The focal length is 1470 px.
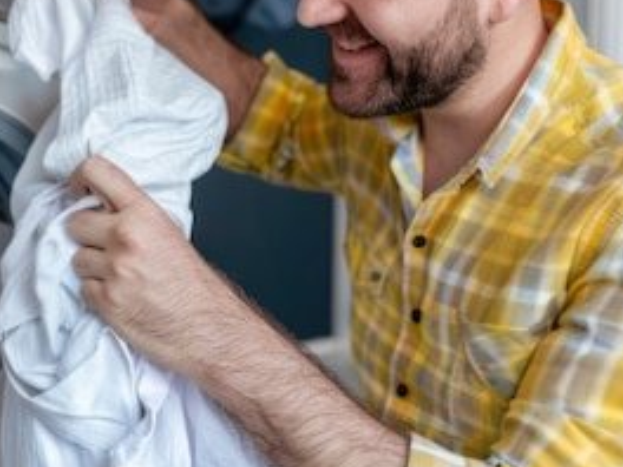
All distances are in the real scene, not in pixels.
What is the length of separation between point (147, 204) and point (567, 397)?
0.37m

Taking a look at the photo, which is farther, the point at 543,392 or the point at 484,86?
the point at 484,86

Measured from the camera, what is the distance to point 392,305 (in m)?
1.48

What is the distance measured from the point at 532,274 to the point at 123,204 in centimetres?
36

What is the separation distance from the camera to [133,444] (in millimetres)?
1220

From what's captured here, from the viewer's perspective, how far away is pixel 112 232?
1.20 metres

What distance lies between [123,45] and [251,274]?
168cm

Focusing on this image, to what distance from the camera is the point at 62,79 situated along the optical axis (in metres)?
1.29

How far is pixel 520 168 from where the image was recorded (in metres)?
1.36

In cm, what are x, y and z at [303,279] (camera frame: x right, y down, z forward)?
(-2, 10, 307)

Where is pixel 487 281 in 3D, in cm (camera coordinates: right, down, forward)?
(16, 4, 135)

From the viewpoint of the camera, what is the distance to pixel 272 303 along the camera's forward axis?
300 cm

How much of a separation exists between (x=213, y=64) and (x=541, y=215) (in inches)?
18.4

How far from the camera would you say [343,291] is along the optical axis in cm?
313

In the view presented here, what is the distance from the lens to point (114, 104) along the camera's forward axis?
1.25 metres

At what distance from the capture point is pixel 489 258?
1.35 meters

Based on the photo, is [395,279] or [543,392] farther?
[395,279]

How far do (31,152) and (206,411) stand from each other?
0.29m

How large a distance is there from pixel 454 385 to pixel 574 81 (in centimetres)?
31

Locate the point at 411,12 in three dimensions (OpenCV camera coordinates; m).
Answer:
(0.09, -0.19, 1.30)

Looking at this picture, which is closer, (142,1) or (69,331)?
(69,331)
